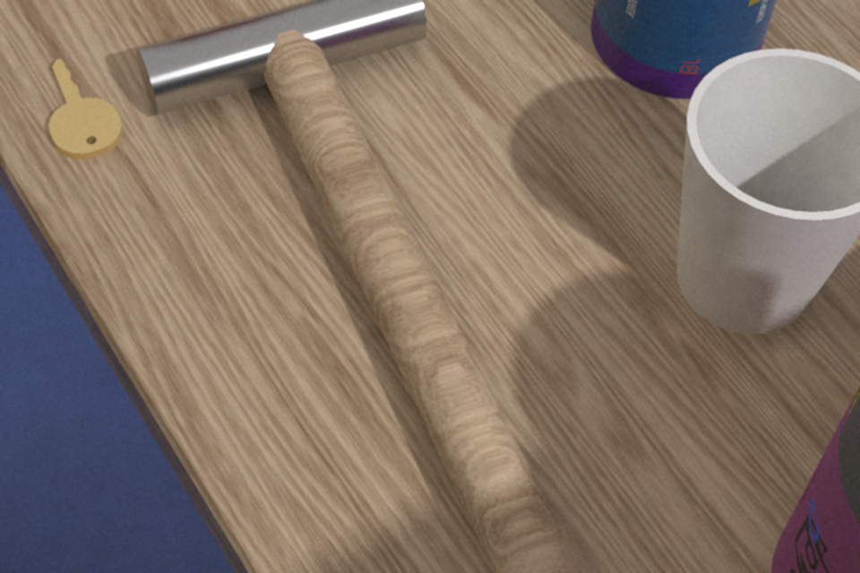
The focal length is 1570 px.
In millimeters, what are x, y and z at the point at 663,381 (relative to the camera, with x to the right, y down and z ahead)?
(82, 33, 550)

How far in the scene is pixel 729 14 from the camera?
58.2 cm

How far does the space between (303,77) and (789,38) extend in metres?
0.203

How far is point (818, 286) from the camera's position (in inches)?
21.30

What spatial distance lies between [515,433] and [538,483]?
0.79 inches

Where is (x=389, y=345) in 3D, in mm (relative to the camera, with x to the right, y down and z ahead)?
(-14, 20, 538)

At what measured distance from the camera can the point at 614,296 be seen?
56.9cm

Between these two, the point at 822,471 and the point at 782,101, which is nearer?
the point at 822,471

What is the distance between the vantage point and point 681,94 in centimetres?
61.8

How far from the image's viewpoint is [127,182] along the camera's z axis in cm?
59.0

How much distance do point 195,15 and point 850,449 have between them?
0.337 meters

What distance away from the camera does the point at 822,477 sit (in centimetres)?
44.7

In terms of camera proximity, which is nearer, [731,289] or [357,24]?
[731,289]

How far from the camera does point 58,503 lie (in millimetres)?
1474

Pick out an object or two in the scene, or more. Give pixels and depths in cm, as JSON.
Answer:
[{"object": "cup", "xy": [778, 160], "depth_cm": 55.9}]

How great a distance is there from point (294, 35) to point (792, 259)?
21.0 cm

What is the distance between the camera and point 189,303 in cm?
56.1
